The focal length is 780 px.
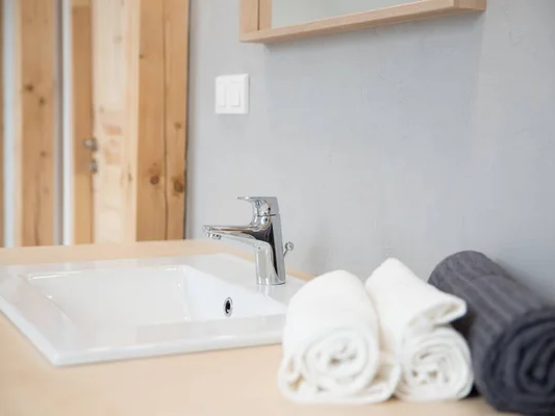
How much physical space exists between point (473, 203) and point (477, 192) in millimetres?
17

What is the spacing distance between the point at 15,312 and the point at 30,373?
235 millimetres

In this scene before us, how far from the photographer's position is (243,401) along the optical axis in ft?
2.63

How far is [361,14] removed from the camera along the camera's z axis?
1.21 meters

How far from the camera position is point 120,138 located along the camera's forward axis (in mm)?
2344

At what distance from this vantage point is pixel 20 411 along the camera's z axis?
2.46 feet

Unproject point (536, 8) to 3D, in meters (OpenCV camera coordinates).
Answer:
(0.33, -0.25, 0.98)

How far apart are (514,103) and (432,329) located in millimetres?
380

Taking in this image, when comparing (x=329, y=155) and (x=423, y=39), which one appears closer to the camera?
(x=423, y=39)

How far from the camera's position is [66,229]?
10.2 feet

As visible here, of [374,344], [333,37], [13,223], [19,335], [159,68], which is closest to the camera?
[374,344]

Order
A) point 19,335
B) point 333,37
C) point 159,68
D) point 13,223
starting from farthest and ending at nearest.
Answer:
point 13,223 → point 159,68 → point 333,37 → point 19,335

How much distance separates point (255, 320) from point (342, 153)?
423mm

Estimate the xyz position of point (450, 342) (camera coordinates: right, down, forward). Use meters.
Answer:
(0.17, 0.13, 0.77)

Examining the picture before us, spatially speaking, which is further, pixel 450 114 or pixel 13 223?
pixel 13 223

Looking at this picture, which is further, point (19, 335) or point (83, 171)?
point (83, 171)

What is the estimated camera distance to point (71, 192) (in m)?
2.70

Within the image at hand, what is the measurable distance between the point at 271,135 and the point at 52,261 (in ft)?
1.64

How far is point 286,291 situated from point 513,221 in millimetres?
411

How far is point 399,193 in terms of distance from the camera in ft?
4.07

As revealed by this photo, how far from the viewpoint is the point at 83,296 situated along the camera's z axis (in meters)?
1.39

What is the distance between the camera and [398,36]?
4.02 ft

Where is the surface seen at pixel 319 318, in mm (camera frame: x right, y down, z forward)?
(42, 113, 795)
